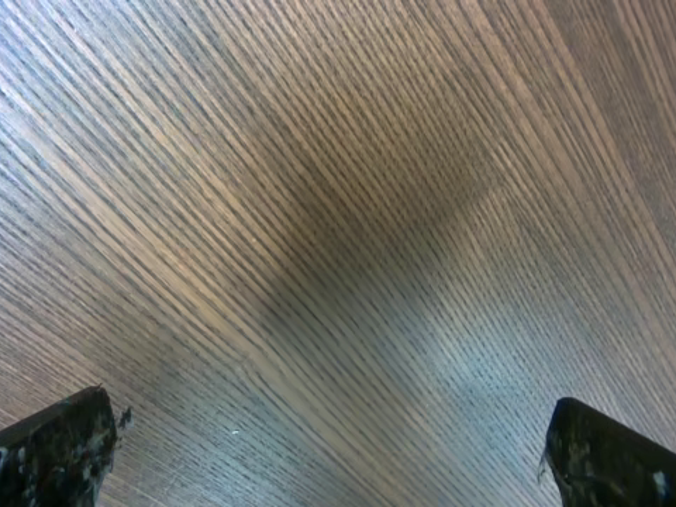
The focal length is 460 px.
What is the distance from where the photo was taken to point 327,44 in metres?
0.11

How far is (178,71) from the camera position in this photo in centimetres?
10.9

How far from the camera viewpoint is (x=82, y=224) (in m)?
0.12

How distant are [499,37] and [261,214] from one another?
78 millimetres

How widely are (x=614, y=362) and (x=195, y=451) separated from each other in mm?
157

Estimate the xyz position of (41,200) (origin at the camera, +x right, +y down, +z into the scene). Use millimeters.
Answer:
(-76, -13, 116)

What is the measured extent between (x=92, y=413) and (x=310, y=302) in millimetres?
67

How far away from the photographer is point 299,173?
0.12 metres

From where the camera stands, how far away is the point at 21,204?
0.379 ft

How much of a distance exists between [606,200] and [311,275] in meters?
0.10

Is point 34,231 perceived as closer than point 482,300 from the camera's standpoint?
Yes

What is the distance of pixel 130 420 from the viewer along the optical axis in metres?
0.15

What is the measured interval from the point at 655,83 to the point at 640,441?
107mm

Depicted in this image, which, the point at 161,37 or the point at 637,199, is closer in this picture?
the point at 161,37

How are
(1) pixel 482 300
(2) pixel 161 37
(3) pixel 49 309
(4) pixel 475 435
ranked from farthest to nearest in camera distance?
1. (4) pixel 475 435
2. (1) pixel 482 300
3. (3) pixel 49 309
4. (2) pixel 161 37

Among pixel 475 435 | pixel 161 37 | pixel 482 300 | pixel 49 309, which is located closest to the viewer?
pixel 161 37

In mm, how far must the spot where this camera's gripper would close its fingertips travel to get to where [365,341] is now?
55

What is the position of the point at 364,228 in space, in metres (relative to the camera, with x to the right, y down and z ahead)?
(0.008, -0.007, 0.133)

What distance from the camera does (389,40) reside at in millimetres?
114

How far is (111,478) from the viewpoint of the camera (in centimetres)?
15.4

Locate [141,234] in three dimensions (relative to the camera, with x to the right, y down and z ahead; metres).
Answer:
(-0.053, -0.005, 0.123)

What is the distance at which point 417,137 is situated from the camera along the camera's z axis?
12.5cm

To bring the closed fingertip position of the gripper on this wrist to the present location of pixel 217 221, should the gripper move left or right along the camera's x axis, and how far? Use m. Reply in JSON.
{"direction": "left", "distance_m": 0.032}

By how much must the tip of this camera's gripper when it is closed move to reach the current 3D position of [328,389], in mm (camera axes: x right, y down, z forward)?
(-2, 12, 59)

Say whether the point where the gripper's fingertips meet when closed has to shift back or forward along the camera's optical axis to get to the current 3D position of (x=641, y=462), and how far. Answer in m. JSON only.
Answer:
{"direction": "back", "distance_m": 0.027}

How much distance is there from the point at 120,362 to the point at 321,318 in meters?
0.06
